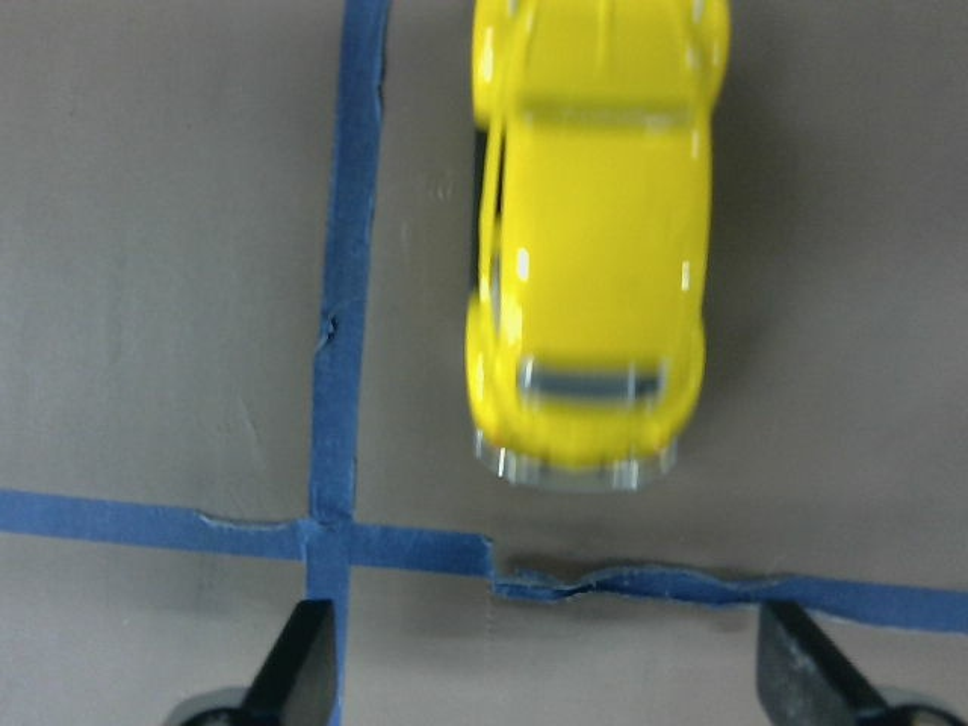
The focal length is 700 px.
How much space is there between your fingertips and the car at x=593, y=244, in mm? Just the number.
88
